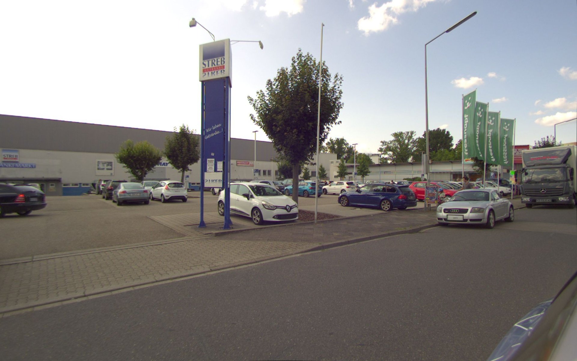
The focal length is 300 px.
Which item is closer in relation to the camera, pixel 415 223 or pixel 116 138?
pixel 415 223

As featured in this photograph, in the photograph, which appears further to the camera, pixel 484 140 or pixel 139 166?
pixel 139 166

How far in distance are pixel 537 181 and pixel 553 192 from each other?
3.09 ft

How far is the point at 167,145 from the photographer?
2578 cm

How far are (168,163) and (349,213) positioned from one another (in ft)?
61.1

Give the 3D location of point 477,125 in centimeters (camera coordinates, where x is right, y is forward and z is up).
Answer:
(1354, 2100, 349)

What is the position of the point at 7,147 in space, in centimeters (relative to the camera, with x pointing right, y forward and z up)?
(-4391, 4734, 453)

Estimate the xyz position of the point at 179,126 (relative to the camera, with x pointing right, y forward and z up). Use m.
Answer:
(-9.22, 26.14, 4.23)

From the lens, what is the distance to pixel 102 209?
1629 centimetres

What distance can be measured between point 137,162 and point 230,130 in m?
31.6

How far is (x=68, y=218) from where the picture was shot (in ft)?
38.9

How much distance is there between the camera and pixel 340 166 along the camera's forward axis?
64.0 m

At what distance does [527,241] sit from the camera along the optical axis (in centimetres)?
754

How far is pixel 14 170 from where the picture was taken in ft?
157

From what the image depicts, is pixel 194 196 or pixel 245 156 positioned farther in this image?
pixel 245 156

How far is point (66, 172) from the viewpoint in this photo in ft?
171

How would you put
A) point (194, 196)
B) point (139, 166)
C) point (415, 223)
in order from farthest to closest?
point (139, 166) → point (194, 196) → point (415, 223)

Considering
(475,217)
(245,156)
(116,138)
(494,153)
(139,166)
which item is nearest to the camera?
(475,217)

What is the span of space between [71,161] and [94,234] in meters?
54.7

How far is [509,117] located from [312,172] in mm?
55309

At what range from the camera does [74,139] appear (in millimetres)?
52832

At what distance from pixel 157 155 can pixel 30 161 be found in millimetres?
26760

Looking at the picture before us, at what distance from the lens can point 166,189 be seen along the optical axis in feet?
66.2
